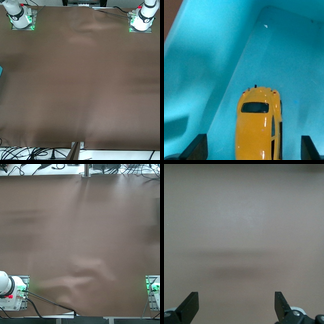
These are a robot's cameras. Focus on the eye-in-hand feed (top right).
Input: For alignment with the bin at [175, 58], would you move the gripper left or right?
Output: left
